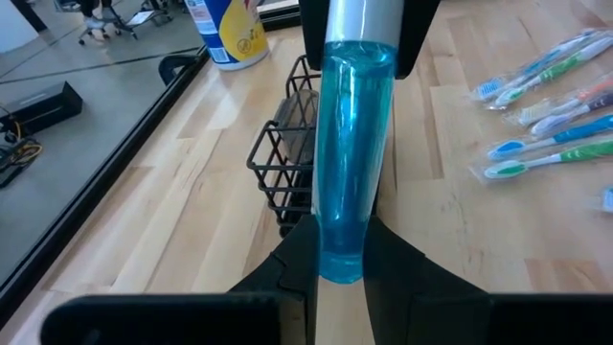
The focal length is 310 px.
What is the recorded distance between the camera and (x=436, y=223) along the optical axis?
0.25m

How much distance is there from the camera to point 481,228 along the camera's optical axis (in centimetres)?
23.5

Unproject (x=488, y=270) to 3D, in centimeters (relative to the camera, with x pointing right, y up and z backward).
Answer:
(12.3, -6.5, -21.2)

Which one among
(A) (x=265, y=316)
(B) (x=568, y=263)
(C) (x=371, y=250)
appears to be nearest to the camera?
(A) (x=265, y=316)

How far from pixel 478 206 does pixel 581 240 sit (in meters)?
0.07

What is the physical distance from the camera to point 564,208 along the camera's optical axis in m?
0.23

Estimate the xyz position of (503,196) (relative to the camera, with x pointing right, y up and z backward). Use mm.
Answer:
(158, -17, -250)

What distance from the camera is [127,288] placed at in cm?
27.0

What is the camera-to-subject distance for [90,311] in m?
0.04

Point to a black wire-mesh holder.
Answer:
(288, 163)

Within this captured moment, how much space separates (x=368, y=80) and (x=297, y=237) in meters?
0.05

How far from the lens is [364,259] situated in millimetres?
91

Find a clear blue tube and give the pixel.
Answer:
[353, 163]

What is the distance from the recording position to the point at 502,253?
218 millimetres

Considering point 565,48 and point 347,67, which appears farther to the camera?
point 565,48

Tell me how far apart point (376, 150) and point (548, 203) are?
8.48 inches

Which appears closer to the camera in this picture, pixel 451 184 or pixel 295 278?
pixel 295 278

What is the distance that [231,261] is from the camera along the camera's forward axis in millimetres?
267

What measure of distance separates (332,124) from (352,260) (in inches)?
1.72
